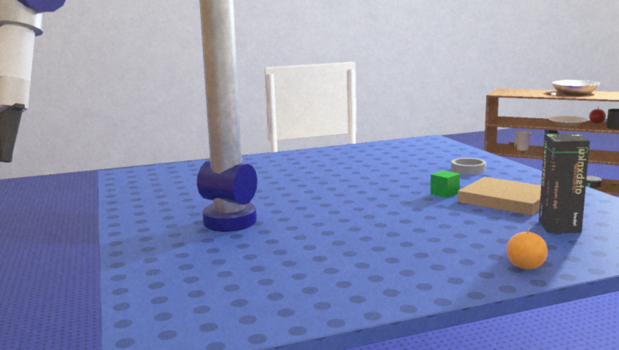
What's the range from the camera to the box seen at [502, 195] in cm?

138 cm

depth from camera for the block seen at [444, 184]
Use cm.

147 cm

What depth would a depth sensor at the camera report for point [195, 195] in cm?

156 cm

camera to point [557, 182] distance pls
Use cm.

120 cm

